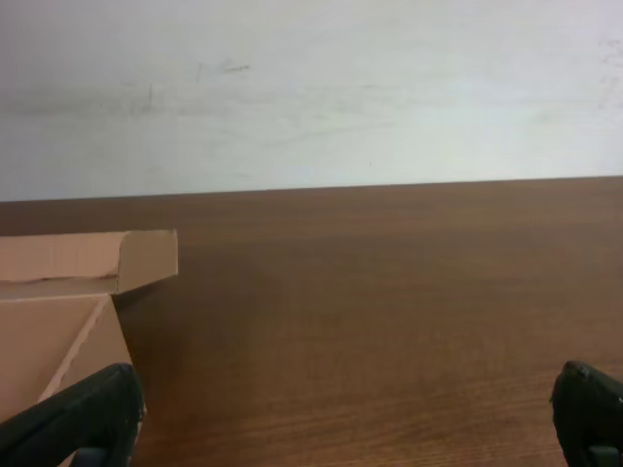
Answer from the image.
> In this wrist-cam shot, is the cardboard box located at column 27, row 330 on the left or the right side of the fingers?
That's left.
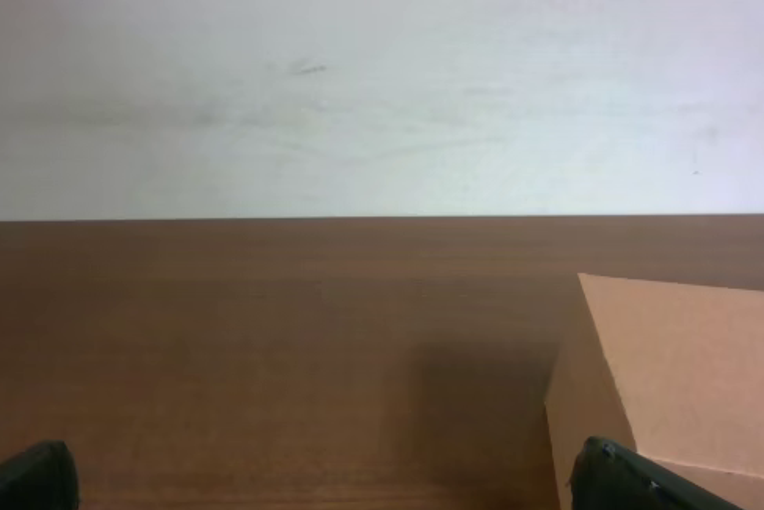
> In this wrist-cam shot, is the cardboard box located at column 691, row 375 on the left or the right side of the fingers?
That's right.
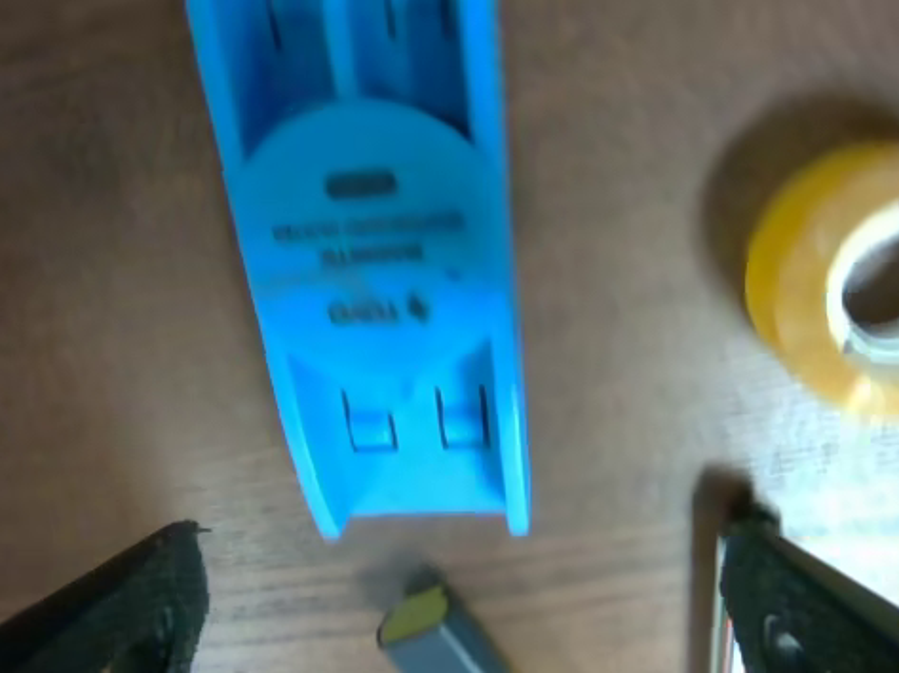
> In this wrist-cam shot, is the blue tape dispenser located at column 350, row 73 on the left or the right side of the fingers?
That's left.
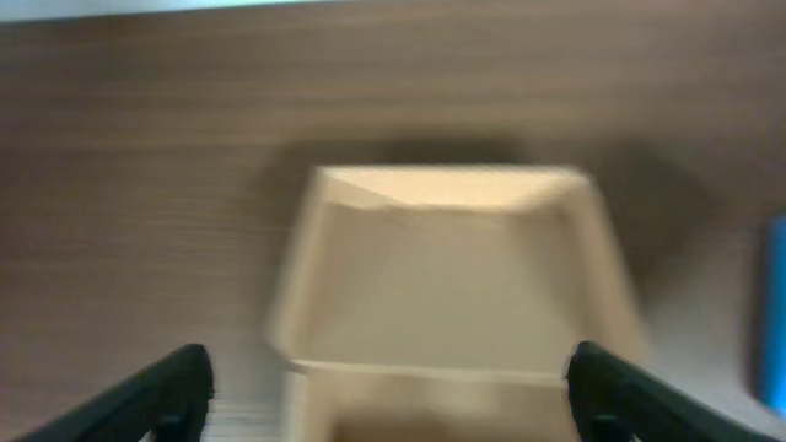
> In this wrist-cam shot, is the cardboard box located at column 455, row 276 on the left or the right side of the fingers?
That's right.
